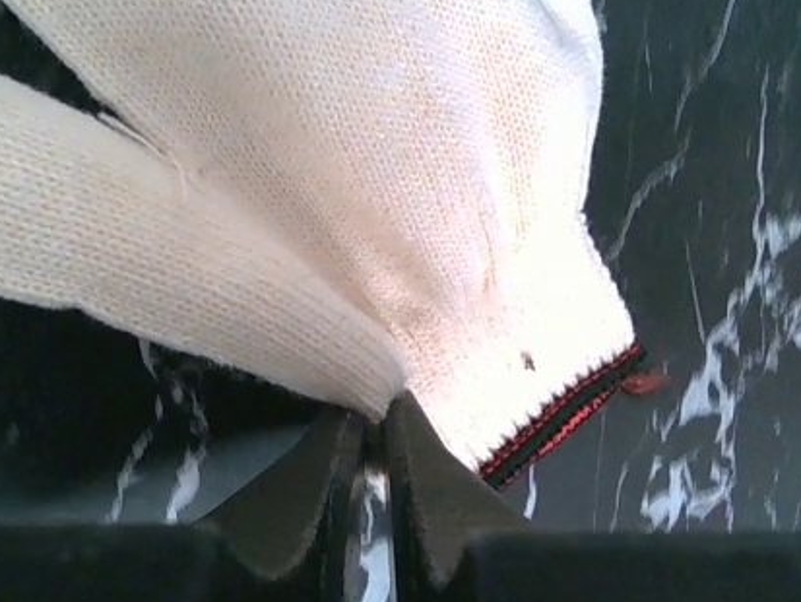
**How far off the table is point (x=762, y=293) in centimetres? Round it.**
0 centimetres

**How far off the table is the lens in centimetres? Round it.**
12 centimetres

